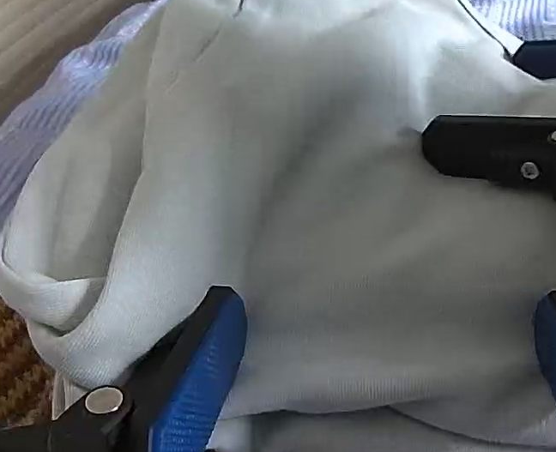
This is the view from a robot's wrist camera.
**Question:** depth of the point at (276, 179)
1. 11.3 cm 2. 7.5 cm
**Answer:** 1

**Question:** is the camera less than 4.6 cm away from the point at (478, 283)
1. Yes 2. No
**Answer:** 2

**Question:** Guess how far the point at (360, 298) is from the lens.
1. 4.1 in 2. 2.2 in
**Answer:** 1

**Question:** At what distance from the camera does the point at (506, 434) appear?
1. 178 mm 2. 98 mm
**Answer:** 2

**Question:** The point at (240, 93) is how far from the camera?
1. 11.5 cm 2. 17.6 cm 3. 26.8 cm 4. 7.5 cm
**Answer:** 1

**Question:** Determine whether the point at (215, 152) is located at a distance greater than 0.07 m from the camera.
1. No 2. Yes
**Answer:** 2

